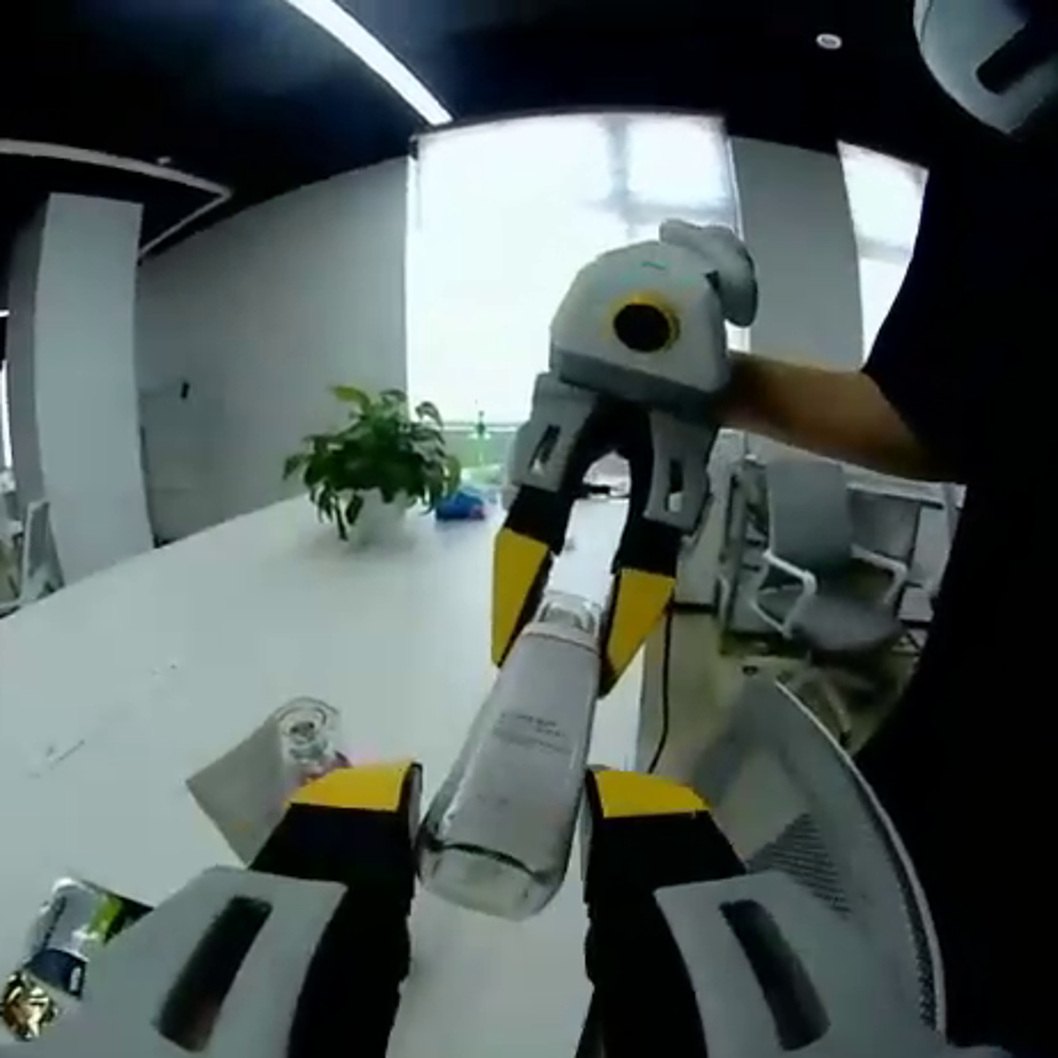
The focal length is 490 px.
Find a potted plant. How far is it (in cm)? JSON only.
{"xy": [375, 460], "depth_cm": 98.5}
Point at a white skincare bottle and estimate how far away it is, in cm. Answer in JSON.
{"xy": [524, 730], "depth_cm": 10.6}
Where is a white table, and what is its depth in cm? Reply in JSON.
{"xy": [86, 691], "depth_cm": 47.5}
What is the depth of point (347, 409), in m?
2.631
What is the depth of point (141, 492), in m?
2.484
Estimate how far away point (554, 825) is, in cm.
8.3
